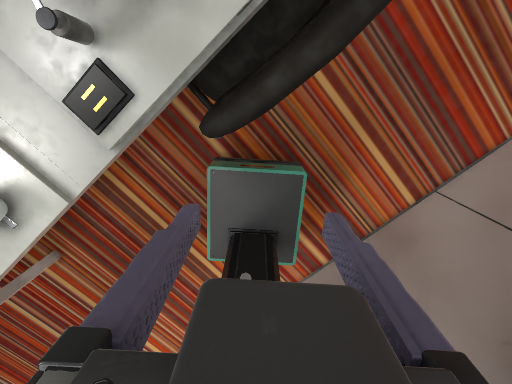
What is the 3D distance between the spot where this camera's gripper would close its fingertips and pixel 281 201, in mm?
870

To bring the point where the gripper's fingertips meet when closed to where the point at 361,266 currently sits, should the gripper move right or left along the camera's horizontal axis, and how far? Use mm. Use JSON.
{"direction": "right", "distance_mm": 42}

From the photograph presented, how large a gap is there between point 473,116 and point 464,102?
0.08m

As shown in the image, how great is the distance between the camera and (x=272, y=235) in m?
1.06

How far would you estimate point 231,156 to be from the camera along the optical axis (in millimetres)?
1216

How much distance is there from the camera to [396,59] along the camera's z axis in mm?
1069

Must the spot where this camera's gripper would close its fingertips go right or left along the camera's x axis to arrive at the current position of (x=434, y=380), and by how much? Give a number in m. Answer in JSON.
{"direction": "right", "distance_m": 0.034}

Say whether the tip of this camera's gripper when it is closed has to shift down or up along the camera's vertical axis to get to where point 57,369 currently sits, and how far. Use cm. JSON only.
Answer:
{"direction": "down", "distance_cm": 2.3}

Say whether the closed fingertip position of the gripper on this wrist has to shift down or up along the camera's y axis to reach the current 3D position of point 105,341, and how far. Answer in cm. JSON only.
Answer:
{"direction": "down", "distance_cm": 2.1}

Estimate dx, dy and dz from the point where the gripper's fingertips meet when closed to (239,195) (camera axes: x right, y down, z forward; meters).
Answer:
(-0.071, -0.004, 0.857)

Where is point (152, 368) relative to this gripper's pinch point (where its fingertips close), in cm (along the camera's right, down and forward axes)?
(-2.6, 1.9, -11.5)

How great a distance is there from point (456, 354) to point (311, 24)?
1.592 ft

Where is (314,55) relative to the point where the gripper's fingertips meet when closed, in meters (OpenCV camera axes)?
(0.081, -0.217, 0.200)

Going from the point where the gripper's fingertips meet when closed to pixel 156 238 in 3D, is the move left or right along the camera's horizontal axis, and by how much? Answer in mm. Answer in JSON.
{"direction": "left", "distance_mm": 51}

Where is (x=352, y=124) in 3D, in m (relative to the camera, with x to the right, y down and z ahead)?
(0.442, -0.309, 1.160)

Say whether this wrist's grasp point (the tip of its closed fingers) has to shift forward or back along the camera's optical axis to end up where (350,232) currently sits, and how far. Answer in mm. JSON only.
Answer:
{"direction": "back", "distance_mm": 28}

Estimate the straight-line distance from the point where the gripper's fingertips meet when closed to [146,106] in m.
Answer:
0.36

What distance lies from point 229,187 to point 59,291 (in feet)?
4.30

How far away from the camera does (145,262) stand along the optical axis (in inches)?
4.02

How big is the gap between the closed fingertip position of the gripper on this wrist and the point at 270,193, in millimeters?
854
